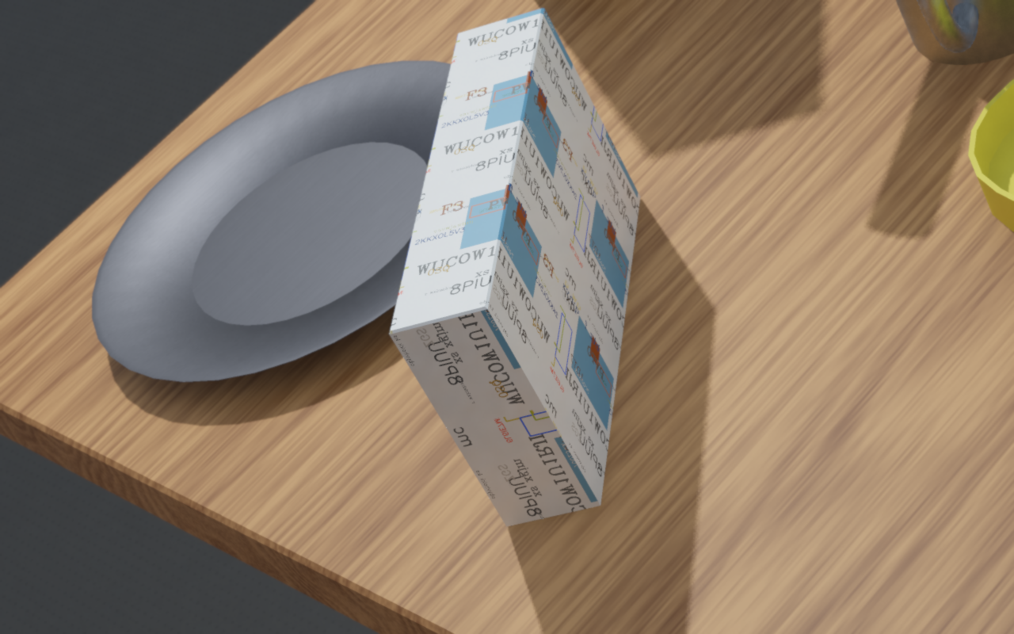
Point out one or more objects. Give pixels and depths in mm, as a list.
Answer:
- plate [274, 229]: 1131 mm

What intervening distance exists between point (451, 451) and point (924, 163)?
0.209 meters

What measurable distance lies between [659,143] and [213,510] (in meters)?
0.237

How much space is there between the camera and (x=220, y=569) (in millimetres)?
2001

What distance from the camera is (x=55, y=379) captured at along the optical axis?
112.4cm

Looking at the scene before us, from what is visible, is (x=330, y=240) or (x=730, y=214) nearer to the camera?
(x=730, y=214)

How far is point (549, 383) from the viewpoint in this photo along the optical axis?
35.13 inches

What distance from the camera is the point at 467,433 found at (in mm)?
895

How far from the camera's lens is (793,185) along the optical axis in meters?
1.003

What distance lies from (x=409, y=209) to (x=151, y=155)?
0.190 meters

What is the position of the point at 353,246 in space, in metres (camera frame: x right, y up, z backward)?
(-0.065, 0.030, -1.094)

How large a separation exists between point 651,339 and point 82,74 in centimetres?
184.2

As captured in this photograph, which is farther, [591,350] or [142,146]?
[142,146]

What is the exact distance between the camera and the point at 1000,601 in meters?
0.800

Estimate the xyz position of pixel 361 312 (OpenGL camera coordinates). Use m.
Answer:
(-0.058, 0.002, -1.039)

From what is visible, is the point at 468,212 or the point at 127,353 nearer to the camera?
the point at 468,212

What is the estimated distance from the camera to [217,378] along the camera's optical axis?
1044 mm

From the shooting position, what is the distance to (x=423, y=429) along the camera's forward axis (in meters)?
0.988
